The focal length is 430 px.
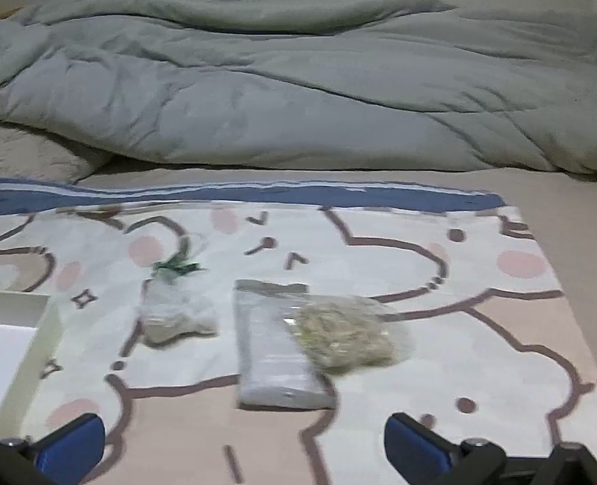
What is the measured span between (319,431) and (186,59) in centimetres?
71.8

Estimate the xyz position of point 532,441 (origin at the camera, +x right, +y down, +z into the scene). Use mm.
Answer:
(215, 165, 317)

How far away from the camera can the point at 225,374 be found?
0.38m

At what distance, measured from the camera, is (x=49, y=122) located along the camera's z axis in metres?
0.64

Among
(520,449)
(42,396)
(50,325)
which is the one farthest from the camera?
(50,325)

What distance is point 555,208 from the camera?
2.147 feet

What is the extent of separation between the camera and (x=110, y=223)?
54.4cm

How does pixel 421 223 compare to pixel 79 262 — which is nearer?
pixel 79 262

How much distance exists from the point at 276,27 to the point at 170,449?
0.88 meters

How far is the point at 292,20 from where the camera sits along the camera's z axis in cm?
89.8

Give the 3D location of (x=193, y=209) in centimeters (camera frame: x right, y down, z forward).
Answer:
(-13.4, -4.4, 54.8)

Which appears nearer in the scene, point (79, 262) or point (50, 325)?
point (50, 325)

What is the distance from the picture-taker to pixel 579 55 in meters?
0.87

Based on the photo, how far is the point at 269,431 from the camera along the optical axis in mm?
331

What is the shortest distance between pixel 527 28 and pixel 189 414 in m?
1.10

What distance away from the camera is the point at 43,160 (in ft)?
2.14

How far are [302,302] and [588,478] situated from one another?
36.8cm

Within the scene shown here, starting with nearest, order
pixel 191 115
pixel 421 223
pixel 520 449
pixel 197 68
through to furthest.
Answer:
pixel 520 449
pixel 421 223
pixel 191 115
pixel 197 68

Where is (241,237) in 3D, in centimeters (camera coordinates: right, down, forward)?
(-6.8, -0.7, 52.1)

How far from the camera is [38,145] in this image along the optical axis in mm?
652

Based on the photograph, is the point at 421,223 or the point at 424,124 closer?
the point at 421,223

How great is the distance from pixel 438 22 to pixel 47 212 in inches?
36.05

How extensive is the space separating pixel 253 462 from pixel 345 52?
0.73m
